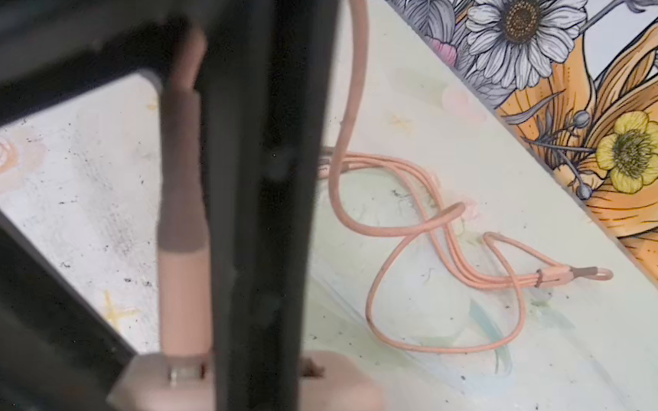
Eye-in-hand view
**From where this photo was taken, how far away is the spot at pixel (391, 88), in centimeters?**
54.4 cm

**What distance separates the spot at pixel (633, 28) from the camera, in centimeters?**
52.6 cm

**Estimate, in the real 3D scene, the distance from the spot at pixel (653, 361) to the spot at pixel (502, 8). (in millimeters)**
366 mm

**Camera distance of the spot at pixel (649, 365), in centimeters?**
40.6 cm

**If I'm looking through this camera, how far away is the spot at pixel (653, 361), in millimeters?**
411 mm

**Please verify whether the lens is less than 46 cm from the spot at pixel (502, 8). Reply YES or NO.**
NO

